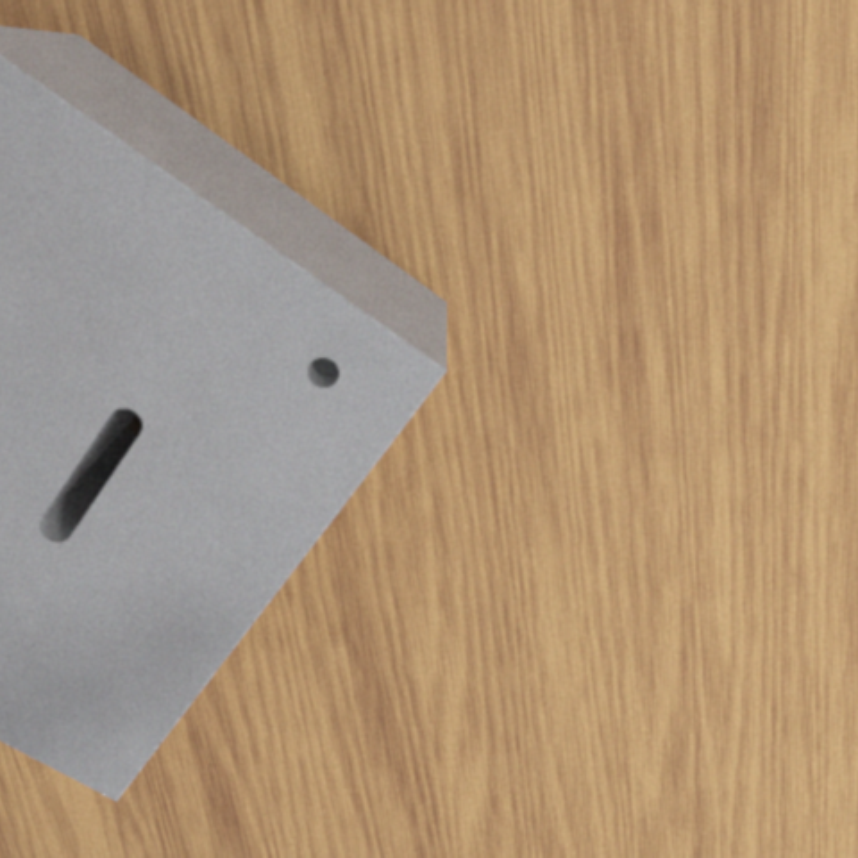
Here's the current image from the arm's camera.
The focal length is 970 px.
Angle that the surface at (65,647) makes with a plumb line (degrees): 90 degrees
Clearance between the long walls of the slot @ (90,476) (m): 0.007 metres
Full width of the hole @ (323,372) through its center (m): 0.006 metres
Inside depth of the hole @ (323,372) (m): 0.007 metres
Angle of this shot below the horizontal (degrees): 70 degrees
